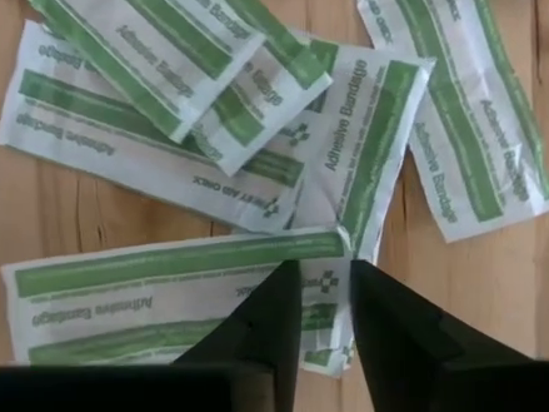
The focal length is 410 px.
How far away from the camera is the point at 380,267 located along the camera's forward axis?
0.366 ft

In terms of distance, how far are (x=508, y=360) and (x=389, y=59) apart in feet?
0.267

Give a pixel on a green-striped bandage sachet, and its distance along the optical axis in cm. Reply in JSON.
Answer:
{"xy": [165, 293], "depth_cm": 11.4}

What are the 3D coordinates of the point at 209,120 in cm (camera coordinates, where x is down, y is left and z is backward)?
(-2.3, 1.7, -10.9)

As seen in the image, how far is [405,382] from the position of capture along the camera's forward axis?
0.067 m

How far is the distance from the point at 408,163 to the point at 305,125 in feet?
0.099

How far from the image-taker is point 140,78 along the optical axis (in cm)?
11.2

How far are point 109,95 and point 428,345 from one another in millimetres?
100

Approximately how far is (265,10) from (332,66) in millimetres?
24

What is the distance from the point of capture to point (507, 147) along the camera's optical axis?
108 millimetres

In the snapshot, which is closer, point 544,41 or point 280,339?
point 280,339

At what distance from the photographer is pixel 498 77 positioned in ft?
0.355

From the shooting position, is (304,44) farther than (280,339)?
Yes

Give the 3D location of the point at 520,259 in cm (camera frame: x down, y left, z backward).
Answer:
(1.5, -6.9, -10.9)

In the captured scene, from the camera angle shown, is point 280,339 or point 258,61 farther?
point 258,61

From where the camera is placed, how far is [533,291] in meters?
0.109

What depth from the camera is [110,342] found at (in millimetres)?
115

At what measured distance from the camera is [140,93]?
0.112 meters
